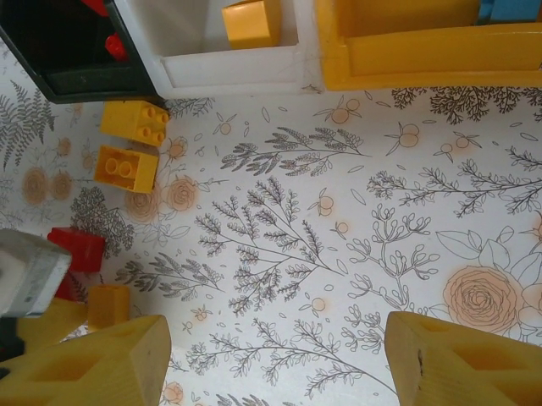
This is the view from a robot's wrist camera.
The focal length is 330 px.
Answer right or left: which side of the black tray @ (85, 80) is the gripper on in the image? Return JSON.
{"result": "right"}
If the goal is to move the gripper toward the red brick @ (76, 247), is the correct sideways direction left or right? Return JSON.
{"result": "left"}
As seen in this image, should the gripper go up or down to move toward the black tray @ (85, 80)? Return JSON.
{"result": "up"}
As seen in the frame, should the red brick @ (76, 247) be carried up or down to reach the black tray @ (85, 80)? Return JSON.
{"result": "up"}
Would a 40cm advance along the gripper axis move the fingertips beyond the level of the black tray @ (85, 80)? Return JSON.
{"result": true}
